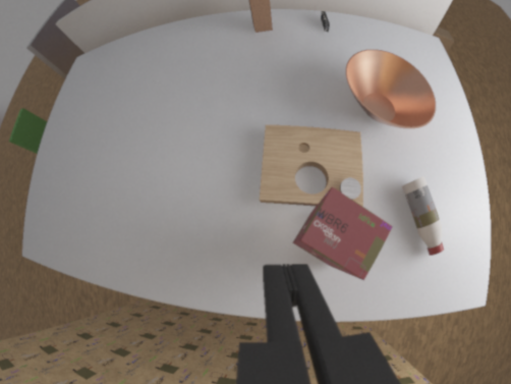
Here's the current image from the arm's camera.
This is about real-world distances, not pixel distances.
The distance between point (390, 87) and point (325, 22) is 22 centimetres.
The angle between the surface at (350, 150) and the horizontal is 0°.
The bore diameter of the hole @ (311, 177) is 5 centimetres.
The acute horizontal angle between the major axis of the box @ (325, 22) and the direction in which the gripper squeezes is 89°.
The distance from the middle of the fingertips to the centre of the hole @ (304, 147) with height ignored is 17 centimetres.
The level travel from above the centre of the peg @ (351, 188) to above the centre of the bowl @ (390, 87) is 19 centimetres.
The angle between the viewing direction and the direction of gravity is 15°.
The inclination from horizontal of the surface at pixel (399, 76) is 56°.
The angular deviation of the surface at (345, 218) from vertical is 90°.
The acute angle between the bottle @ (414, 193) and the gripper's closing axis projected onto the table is 71°.
